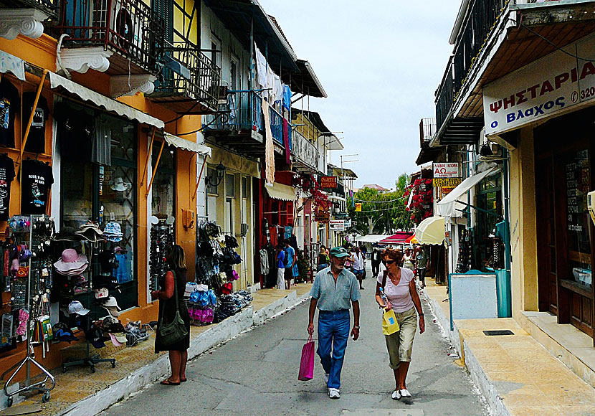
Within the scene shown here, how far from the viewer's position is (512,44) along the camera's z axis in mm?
6215

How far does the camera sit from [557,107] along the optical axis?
652 centimetres

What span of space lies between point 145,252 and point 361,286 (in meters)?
15.4

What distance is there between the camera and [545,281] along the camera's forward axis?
360 inches

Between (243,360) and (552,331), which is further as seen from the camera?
(243,360)

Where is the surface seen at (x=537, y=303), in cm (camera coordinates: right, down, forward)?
(380, 150, 922)

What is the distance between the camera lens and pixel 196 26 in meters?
13.5

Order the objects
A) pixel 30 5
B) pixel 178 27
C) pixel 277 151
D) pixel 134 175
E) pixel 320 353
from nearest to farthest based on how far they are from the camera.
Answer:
pixel 30 5 → pixel 320 353 → pixel 134 175 → pixel 178 27 → pixel 277 151

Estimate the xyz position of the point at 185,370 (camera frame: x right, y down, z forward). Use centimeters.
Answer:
(-161, 233, 836)

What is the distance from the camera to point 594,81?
5824 millimetres

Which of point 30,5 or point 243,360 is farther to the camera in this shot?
point 243,360

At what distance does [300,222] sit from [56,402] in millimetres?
25331

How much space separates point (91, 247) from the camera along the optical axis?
777cm

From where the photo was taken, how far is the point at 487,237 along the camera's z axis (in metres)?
14.1

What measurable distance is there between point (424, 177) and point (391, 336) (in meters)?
21.6

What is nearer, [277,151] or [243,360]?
[243,360]

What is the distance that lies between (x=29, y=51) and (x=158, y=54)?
2.44 meters

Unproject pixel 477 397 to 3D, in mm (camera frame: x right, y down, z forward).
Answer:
(2130, 2240, 6875)

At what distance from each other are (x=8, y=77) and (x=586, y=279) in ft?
24.9

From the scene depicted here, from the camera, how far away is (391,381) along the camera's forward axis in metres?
7.75

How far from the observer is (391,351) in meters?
6.87

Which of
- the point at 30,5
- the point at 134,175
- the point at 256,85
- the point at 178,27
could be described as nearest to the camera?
the point at 30,5

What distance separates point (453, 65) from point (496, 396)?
8.44m
